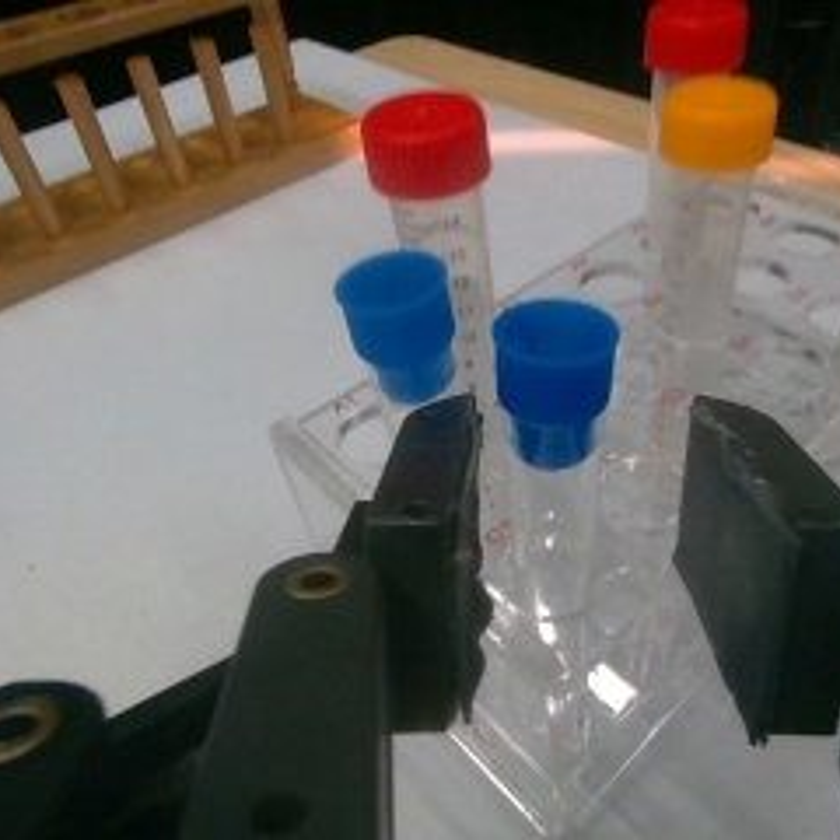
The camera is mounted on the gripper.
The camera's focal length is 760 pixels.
the red-capped tube @ column 432, row 148, width
Use centimetres. Don't guess: give "n/a" if it isn't shown.
2.1 centimeters
Give me the depth of the blue-capped tube @ column 554, row 397. Use centimetres. Don't guess: give "n/a" if it isn't shown.
8.2 centimeters
